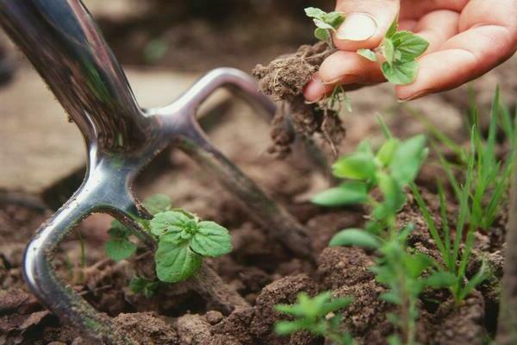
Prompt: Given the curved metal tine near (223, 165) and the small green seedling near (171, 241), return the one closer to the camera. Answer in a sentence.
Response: For the curved metal tine near (223, 165) versus the small green seedling near (171, 241), closer to the camera is the small green seedling.

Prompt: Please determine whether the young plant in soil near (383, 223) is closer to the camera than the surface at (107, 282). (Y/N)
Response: Y

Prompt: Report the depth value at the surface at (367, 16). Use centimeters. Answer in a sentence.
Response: Looking through the camera, the surface at (367, 16) is about 41.6 cm away.

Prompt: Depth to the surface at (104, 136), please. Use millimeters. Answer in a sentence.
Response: Measured from the camera, the surface at (104, 136) is 426 mm away.

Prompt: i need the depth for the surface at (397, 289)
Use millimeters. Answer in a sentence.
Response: The distance from the camera to the surface at (397, 289) is 334 mm.

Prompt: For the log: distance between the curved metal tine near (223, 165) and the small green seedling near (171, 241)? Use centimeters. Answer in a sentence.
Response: The distance separating the curved metal tine near (223, 165) and the small green seedling near (171, 241) is roughly 8.1 cm.

